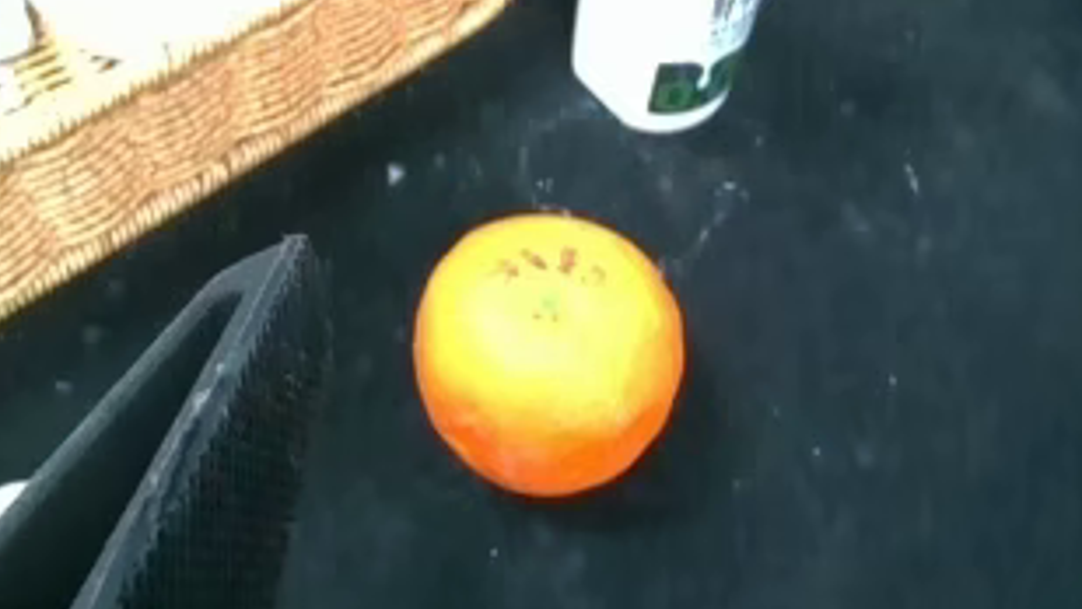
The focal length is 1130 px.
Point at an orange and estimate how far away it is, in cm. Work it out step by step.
Location: (551, 355)
Endpoints: (548, 215), (548, 495)
Size in pixels = 495 − 215 = 280 px
Physical size ≈ 7.3 cm
Distance from the camera = focal length × physical size / size in pixels = 1130 × 7.3 / 280 = 29.5 cm
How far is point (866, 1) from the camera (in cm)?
43.9
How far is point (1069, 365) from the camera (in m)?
0.375
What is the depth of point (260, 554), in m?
0.105
